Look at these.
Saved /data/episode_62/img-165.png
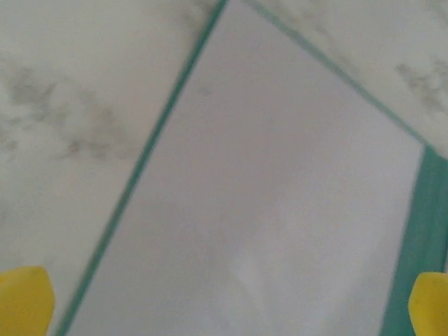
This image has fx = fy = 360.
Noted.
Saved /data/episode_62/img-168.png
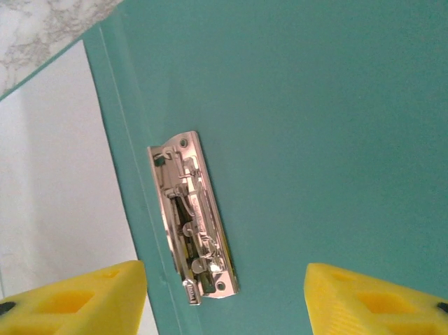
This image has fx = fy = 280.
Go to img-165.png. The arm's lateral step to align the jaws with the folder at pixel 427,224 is 17.1 cm right.
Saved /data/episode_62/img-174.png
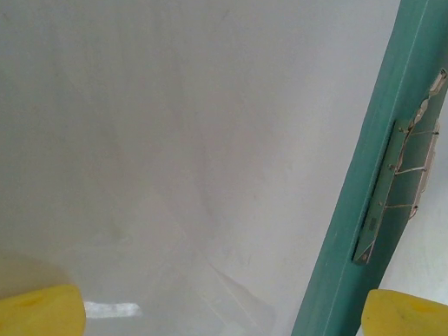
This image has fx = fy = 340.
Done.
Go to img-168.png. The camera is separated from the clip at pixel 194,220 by 15.9 cm.
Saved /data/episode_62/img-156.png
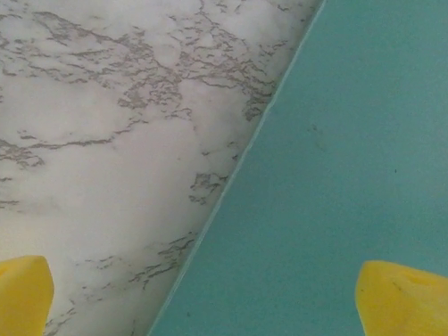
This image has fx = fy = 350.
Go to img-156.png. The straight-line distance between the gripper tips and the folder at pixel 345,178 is 8.6 cm.
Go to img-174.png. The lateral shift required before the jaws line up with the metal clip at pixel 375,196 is 10.0 cm right.
